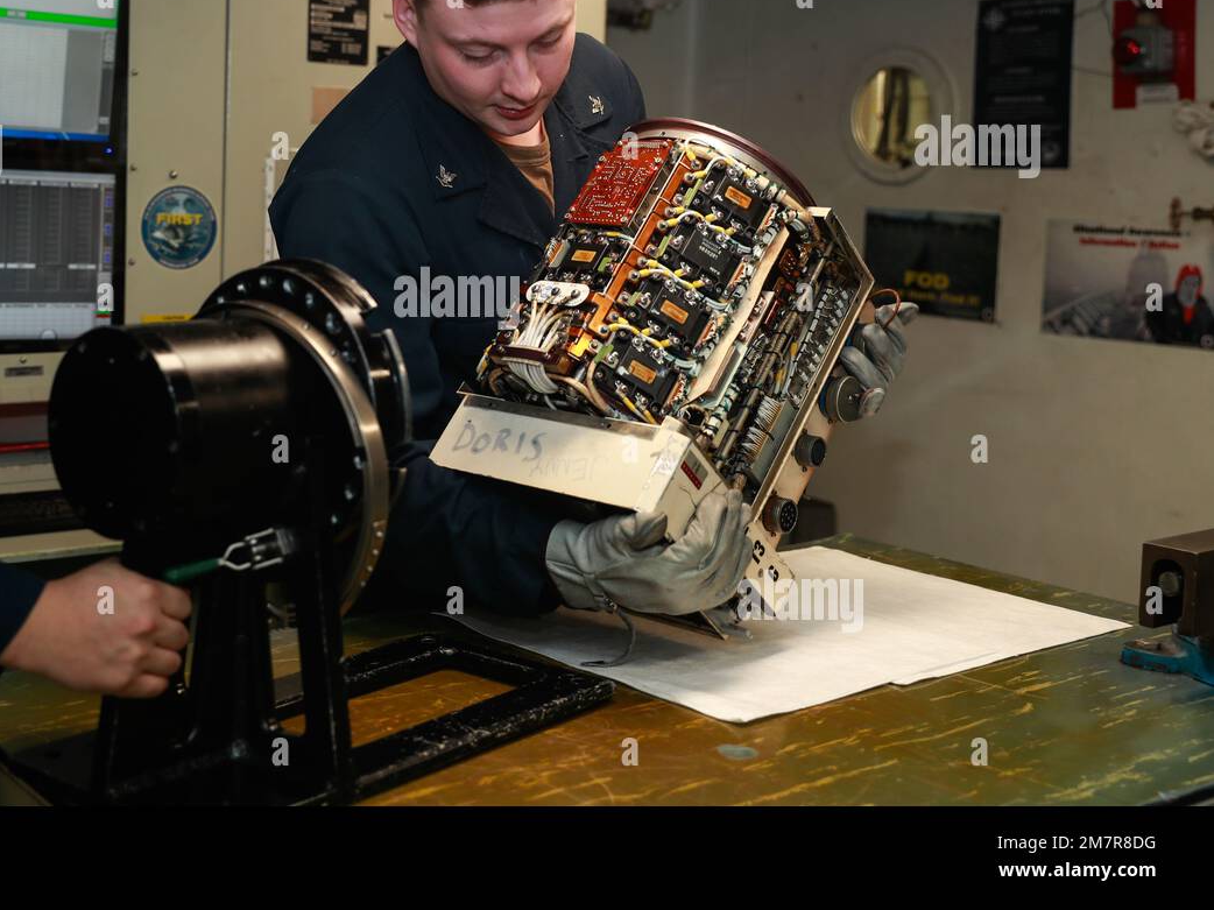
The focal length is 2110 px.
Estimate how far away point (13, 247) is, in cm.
317.9
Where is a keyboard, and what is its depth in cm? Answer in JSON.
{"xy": [0, 515], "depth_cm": 312.4}
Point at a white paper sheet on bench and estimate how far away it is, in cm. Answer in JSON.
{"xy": [811, 647], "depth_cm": 222.2}
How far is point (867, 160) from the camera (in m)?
4.41
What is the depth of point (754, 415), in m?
2.17
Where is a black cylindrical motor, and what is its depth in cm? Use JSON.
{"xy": [235, 422], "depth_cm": 180.6}
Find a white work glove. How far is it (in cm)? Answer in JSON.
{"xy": [653, 561], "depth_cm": 208.3}
